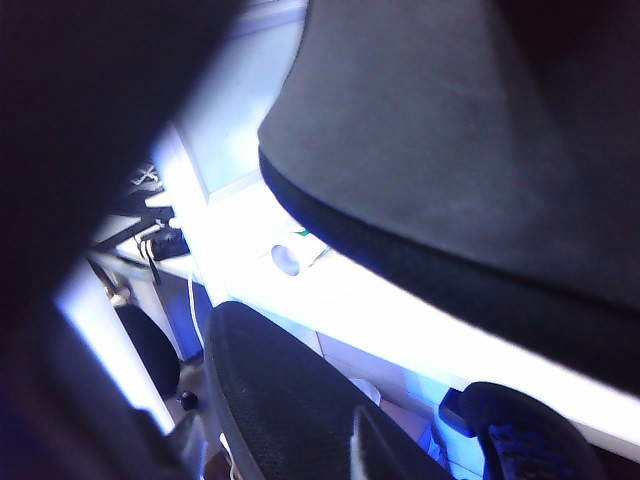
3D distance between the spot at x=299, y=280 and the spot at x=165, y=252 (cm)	46
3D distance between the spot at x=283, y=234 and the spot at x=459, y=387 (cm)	53
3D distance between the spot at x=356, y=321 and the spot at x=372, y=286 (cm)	9
